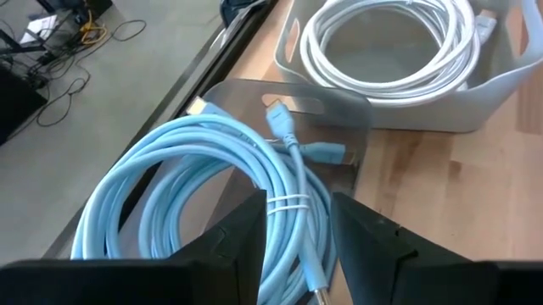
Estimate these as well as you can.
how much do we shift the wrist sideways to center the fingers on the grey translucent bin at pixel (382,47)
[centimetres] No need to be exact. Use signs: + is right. +11
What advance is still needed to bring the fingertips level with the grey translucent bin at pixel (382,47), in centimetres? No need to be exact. 24
